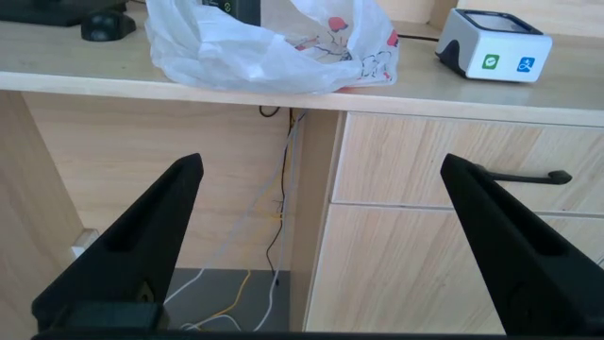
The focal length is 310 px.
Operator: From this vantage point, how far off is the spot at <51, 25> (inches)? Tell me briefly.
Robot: The spot at <51, 25> is at a depth of 18.8 inches.
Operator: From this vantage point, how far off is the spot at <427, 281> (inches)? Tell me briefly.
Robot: The spot at <427, 281> is at a depth of 22.2 inches.
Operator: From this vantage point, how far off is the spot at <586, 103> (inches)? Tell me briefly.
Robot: The spot at <586, 103> is at a depth of 14.1 inches.
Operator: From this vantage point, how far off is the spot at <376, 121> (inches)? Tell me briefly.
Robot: The spot at <376, 121> is at a depth of 13.9 inches.
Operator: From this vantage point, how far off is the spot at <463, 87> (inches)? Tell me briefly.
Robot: The spot at <463, 87> is at a depth of 14.7 inches.
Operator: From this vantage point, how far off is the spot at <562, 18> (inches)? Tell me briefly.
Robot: The spot at <562, 18> is at a depth of 26.3 inches.
